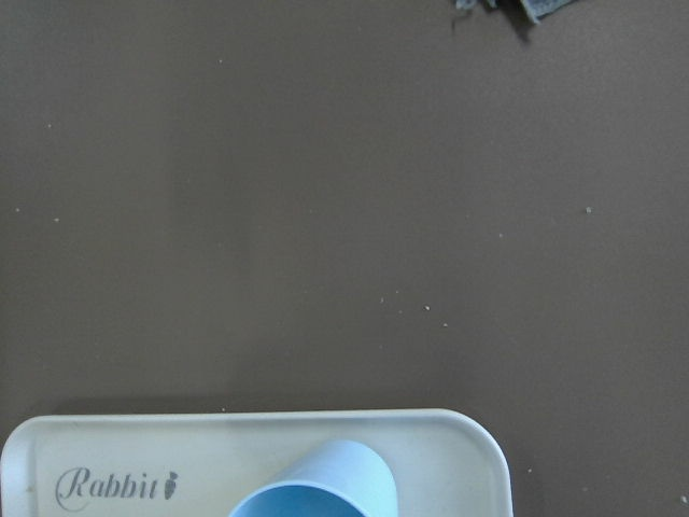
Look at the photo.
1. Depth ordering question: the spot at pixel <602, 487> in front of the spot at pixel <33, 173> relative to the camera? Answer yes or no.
Yes
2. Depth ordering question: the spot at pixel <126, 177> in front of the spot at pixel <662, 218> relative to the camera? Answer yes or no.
No
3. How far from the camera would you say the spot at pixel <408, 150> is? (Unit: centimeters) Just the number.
27.5
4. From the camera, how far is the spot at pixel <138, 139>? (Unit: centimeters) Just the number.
31.2
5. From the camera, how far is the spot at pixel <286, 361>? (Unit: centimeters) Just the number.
28.7
